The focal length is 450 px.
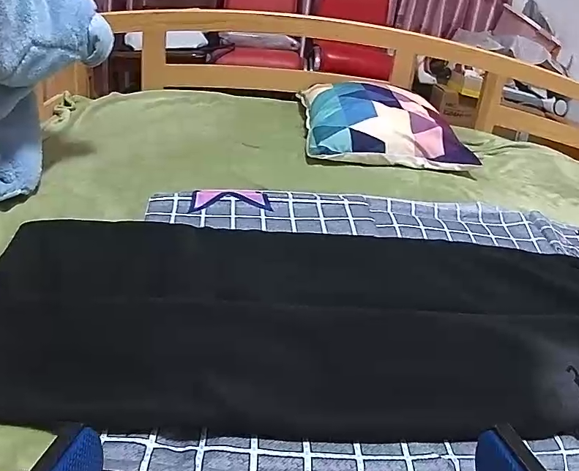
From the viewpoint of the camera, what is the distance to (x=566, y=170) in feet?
3.644

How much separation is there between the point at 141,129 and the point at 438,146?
636 mm

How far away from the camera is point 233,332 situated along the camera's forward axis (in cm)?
41.7

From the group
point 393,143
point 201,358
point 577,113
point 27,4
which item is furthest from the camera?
point 577,113

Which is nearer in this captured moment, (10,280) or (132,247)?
(10,280)

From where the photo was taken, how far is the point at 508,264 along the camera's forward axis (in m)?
0.598

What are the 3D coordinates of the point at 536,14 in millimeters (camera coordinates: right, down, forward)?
(1305, -1243, 1965)

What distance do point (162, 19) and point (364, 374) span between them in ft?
3.321

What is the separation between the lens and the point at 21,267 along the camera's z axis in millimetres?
476

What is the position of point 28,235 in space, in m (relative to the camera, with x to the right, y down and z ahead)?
(-0.350, -0.010, 0.538)

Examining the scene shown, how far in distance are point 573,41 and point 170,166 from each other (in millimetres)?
2266

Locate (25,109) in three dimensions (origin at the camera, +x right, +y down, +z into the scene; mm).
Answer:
(-457, -236, 676)

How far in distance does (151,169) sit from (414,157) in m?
0.510

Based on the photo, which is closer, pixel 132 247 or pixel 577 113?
pixel 132 247

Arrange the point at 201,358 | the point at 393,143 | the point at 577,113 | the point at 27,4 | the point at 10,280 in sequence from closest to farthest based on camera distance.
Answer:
the point at 201,358 → the point at 10,280 → the point at 27,4 → the point at 393,143 → the point at 577,113

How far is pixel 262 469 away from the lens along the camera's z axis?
1.015ft

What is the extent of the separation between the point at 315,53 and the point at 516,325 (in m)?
1.652

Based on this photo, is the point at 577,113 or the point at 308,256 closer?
the point at 308,256

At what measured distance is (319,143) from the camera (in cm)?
86.0

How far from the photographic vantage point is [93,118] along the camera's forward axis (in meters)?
0.985

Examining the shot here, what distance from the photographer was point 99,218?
0.611 meters

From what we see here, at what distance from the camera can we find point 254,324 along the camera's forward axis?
42.7 cm

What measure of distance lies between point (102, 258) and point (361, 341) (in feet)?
1.035
